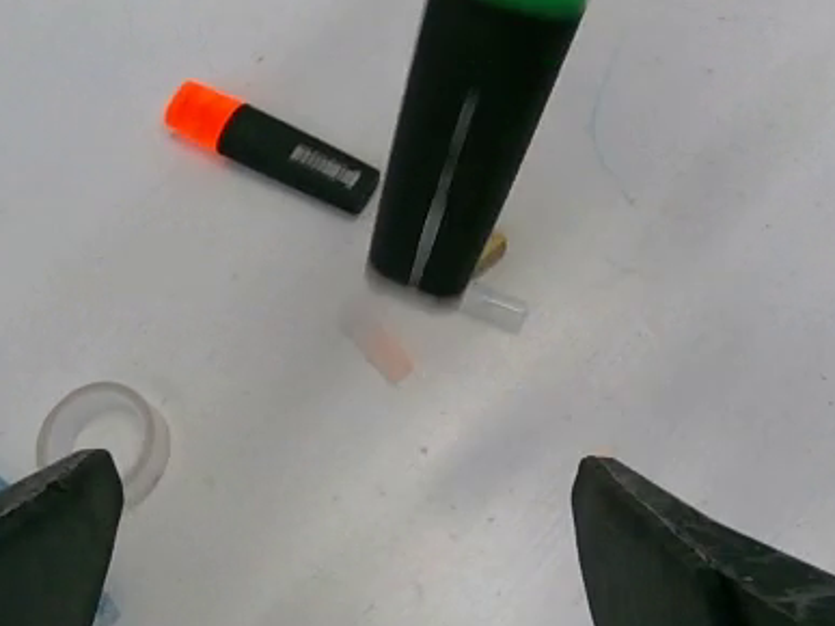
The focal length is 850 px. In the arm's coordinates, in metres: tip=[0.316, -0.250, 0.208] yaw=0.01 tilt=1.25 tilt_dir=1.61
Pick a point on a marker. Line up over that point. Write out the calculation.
Marker: at (203, 117)
Going straight down, the gripper lands at: (408, 600)
Gap right in the picture ≈ -0.091 m
Gap up in the picture ≈ 0.215 m
Picture right, in the arm's axes = (cos(yaw), sin(yaw)) = (cos(0.01), sin(0.01)) = (1.000, 0.010)
Picture up, in the arm's axes = (-sin(yaw), cos(yaw)) = (-0.010, 1.000)
Move = gap right × picture right + gap up × picture up = -0.091 × (1.000, 0.010) + 0.215 × (-0.010, 1.000) = (-0.093, 0.214) m
Goal = tip + move = (0.316, -0.250) + (-0.093, 0.214) = (0.223, -0.036) m
Length of the move = √((-0.093)² + 0.214²) = 0.233 m
Already lined up (within 0.02 m)? 0.233 ≥ 0.02, so no
